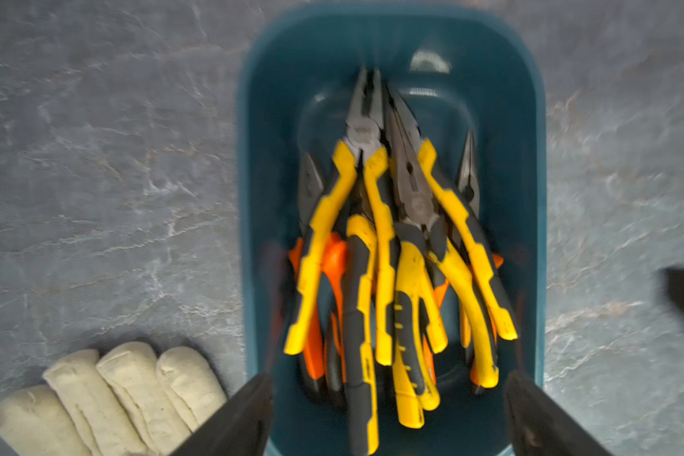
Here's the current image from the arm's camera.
If this photo were printed on thin paper and held up to a light, would the cream work glove seen at 120,406 look to the left or right of the pliers seen at 359,152 when seen from the back?
right

To put the dark teal storage box seen at 450,56 at the image centre by turning the camera, should the camera turn right or left?
right

Which side of the frame, right or left, holds the cream work glove seen at 120,406?
left

After applying np.flipud to the image, which would appear lower, the cream work glove seen at 120,406 or the pliers seen at 359,152?
the pliers

